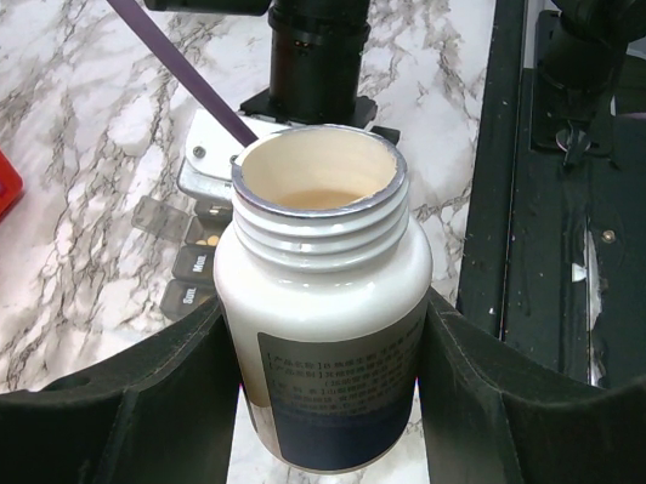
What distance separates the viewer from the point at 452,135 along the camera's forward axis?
0.437m

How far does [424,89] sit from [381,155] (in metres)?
0.402

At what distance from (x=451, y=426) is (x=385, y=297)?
0.027 m

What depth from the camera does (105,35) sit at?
1.808 feet

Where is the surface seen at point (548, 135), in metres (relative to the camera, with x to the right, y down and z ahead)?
(0.206, -0.098, 0.420)

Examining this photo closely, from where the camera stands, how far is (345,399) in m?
0.106

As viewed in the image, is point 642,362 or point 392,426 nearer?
point 392,426

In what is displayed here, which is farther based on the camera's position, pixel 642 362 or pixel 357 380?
pixel 642 362

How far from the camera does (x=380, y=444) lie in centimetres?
12.5

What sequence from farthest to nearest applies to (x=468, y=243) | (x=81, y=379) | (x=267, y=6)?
1. (x=468, y=243)
2. (x=267, y=6)
3. (x=81, y=379)

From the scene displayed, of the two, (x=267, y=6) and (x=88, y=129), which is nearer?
(x=267, y=6)

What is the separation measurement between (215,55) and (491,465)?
530 millimetres

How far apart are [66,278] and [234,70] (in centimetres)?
26.3

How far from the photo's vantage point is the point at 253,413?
0.127 meters

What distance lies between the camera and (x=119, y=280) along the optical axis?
15.38 inches

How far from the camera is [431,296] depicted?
0.129 meters

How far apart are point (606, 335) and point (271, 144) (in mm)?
325

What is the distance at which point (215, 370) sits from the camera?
0.368ft

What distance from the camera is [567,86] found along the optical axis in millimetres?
433

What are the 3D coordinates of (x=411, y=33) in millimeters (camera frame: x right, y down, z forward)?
(97, -230, 513)

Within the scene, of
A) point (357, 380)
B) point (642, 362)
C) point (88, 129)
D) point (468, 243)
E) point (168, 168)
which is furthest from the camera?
point (88, 129)

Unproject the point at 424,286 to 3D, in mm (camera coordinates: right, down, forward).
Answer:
(22, 10, 102)

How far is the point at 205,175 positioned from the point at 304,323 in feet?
0.526
